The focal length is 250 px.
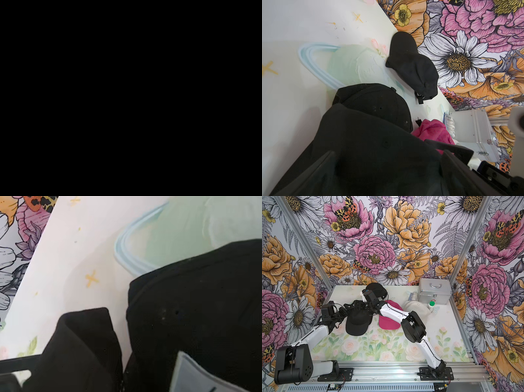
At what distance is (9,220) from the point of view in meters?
0.39

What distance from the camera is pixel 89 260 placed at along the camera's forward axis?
0.32 m

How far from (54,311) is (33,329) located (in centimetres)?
5.1

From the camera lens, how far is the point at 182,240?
260mm

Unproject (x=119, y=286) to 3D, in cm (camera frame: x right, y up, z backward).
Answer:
(-1.6, 0.8, -28.6)

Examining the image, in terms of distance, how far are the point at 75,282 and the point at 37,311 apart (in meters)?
0.09

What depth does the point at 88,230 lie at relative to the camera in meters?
0.34

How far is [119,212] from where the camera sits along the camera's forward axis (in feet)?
1.03

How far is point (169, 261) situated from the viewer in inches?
10.26

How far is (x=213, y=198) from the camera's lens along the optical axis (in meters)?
0.25

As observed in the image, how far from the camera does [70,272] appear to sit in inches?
13.29

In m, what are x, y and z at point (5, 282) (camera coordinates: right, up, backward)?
(-0.236, 0.020, -0.431)

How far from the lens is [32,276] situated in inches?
15.37

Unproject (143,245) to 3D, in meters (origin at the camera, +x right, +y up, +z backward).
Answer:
(0.010, 0.049, -0.282)
